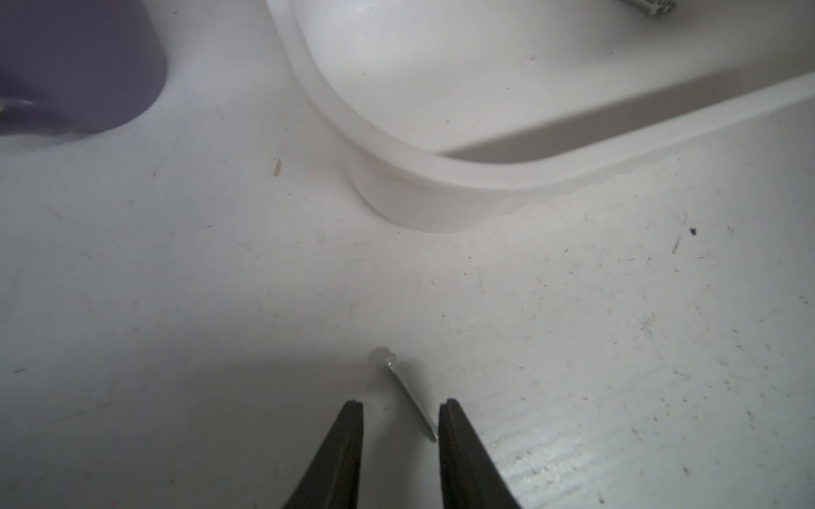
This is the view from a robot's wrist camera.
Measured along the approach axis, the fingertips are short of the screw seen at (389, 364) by 18 millimetres.
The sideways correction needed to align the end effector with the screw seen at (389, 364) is 5 millimetres left.
